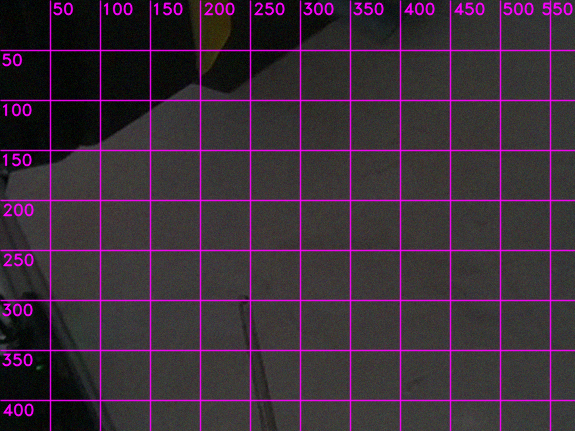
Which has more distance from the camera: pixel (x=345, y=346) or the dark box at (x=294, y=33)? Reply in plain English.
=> Comparing how far the dark box at (x=294, y=33) and pixel (x=345, y=346) are from the camera, the farther is the dark box at (x=294, y=33).
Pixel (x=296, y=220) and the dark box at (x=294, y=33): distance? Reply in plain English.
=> The vector from pixel (x=296, y=220) to the dark box at (x=294, y=33) has a length of 8.1cm.
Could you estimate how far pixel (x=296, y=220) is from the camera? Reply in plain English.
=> Pixel (x=296, y=220) is at a depth of 26.9cm.
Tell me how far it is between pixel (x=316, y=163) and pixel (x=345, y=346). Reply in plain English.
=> Straight-line distance, pixel (x=316, y=163) to pixel (x=345, y=346): 7.8cm.
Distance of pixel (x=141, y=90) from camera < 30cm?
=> yes
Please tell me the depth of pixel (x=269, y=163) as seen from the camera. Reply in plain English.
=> Seen from the camera, pixel (x=269, y=163) lies at a depth of 28.9cm.
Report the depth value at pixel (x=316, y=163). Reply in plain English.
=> Relative to the camera, pixel (x=316, y=163) sits at a depth of 26.3cm.
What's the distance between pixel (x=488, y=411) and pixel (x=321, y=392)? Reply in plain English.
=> The actual distance between pixel (x=488, y=411) and pixel (x=321, y=392) is close to 7.5cm.
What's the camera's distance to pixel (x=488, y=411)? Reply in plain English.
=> In this image, the depth of pixel (x=488, y=411) is roughly 18.6cm.
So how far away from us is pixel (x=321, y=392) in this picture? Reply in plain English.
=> Seen from the camera, pixel (x=321, y=392) lies at a depth of 24.2cm.
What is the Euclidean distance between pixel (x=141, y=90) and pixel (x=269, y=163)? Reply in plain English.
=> distance from pixel (x=141, y=90) to pixel (x=269, y=163) is roughly 13.3cm
